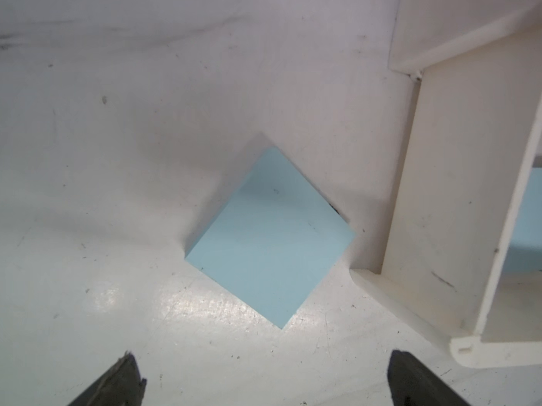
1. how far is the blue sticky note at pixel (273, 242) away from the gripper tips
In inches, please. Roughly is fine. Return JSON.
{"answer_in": 3}
